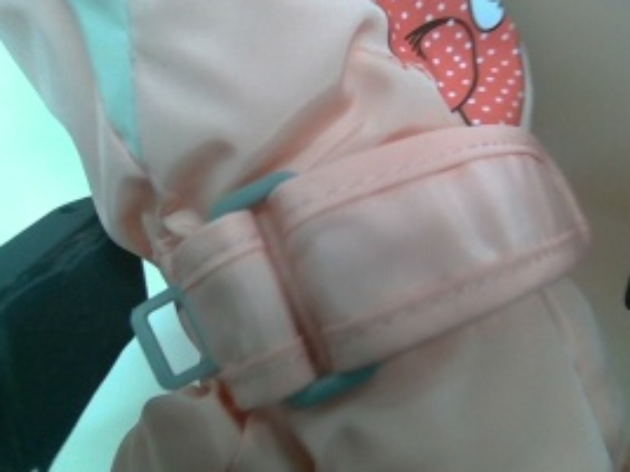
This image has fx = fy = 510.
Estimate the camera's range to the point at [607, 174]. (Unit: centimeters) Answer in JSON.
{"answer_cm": 11.1}
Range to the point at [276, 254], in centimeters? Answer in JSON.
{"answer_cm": 5.5}
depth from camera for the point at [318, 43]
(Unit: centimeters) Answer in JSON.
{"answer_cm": 5.5}
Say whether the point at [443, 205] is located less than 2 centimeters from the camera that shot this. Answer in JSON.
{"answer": false}
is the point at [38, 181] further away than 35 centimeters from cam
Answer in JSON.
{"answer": false}
